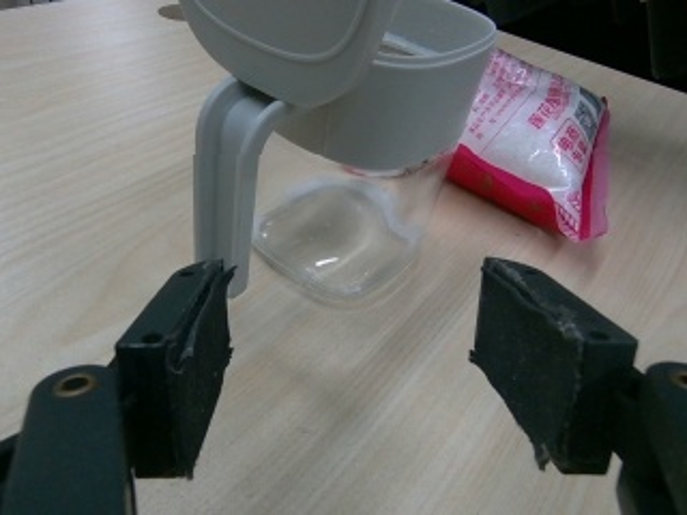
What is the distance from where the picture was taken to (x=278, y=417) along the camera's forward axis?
0.159 metres

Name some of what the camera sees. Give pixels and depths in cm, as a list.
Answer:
- grey hinged lid (297, 43): 11.1 cm

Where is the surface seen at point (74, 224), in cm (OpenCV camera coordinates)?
(-12.6, -1.6, 21.0)

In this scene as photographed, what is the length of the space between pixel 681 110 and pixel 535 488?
0.401 metres

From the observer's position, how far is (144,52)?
13.99 inches

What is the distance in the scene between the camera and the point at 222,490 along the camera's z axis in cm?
13.9

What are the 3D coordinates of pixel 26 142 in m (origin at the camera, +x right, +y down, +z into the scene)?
(-0.178, -0.064, 0.250)

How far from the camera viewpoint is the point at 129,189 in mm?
233

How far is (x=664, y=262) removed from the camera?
0.833ft

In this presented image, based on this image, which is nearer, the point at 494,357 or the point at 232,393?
the point at 494,357

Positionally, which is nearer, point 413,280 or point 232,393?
point 232,393

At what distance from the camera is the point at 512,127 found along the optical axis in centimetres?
24.4

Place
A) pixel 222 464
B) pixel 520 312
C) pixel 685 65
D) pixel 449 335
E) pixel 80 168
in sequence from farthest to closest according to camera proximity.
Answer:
pixel 685 65 → pixel 80 168 → pixel 449 335 → pixel 222 464 → pixel 520 312

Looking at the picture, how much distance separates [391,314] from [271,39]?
0.122 meters

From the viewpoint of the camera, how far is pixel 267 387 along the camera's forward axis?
16.6cm

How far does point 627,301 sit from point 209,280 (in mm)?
212

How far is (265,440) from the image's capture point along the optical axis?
0.499 ft

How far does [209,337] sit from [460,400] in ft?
0.389
